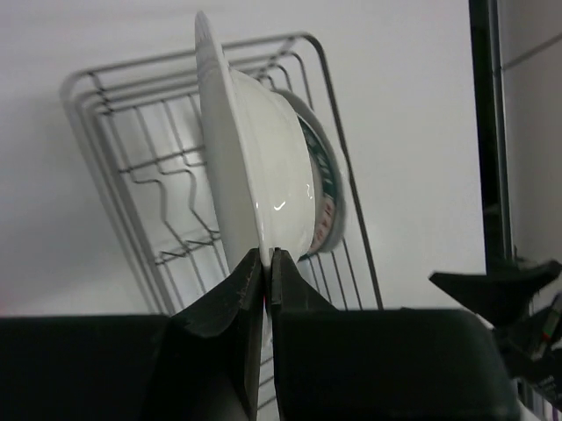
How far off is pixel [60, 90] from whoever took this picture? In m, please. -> 0.346 metres, roughly.
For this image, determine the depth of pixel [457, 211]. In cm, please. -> About 67.3 centimetres.
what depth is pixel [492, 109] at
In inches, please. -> About 32.6 inches from the camera.
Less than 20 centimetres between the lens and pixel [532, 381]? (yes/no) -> No
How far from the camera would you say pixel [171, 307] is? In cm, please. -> It's about 42.4 centimetres away.
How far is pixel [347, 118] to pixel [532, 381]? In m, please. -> That's roughly 0.386 metres.
